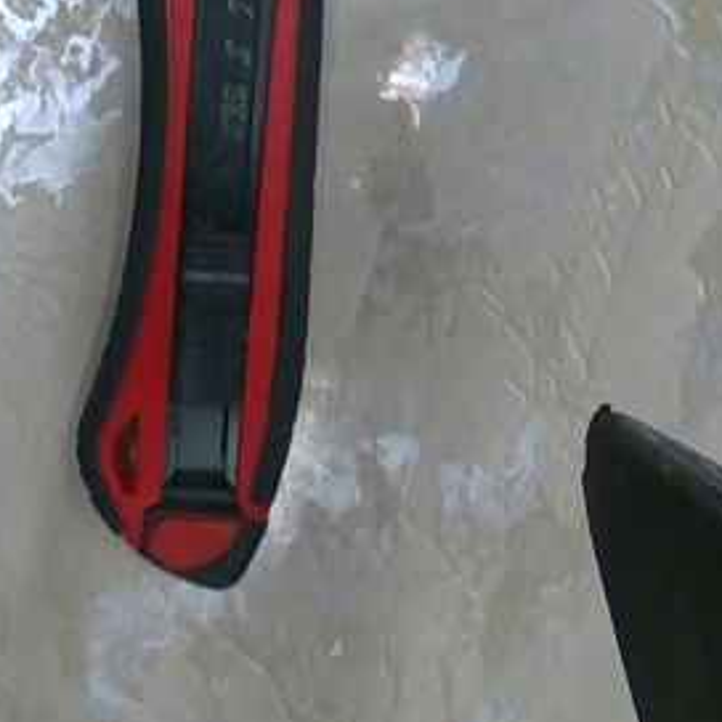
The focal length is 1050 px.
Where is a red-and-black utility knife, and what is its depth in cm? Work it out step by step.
Location: (192, 407)
Endpoints: (141, 109), (315, 129)
Apparent span = sqrt((315 - 141)**2 + (129 - 109)**2) = 175 px
Physical span ~ 3.1 cm
Distance = focal length * physical span / apparent span = 1050 * 3.1 / 175 = 18.6 cm
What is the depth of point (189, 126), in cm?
18.1
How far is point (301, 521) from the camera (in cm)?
21.9
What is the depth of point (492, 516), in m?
0.22
